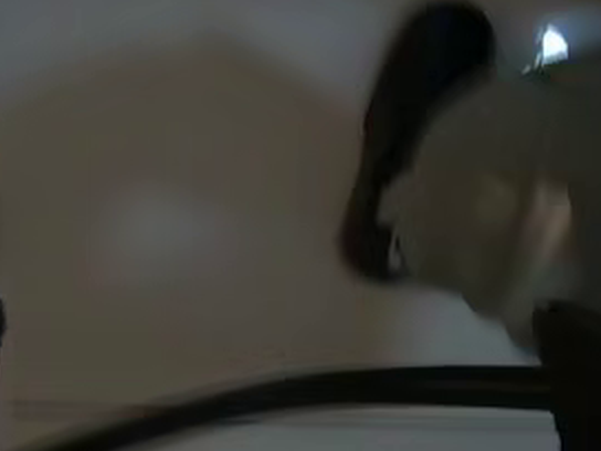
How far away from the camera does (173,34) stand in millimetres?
575

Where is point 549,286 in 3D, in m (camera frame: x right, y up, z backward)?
(0.059, -0.014, -0.221)

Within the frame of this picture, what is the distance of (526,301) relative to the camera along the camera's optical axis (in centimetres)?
22.9

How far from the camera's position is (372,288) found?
2.073ft

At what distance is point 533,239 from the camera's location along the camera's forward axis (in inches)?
9.24

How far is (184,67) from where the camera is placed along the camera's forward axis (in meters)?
0.582

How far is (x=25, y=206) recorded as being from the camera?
587mm

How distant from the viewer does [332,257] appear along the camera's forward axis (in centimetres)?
62.6

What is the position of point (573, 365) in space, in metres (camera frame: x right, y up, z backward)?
(0.030, -0.015, -0.102)

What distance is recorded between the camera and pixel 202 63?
58.3 cm

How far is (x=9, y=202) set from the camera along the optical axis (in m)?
0.585
